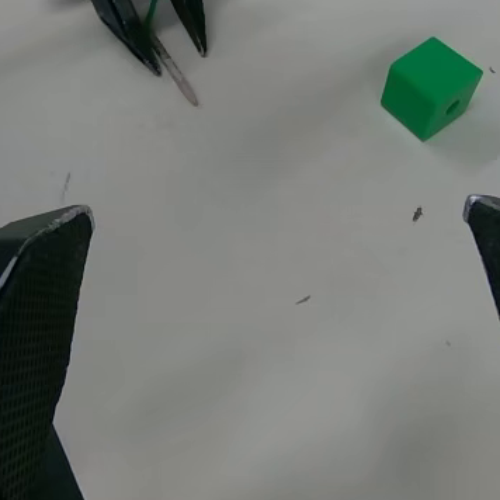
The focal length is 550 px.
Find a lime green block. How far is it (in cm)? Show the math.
Position in the image: (431, 83)
Opposite edges: (400, 120), (458, 53)
Size in pixels = √((458 − 400)² + (120 − 53)²) = 89 px
Physical size ≈ 3.8 cm
Depth = focal length × physical size / size in pixels = 550 × 3.8 / 89 = 23.5 cm
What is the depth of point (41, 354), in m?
0.076
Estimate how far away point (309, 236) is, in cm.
22.7
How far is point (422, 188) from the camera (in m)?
0.238
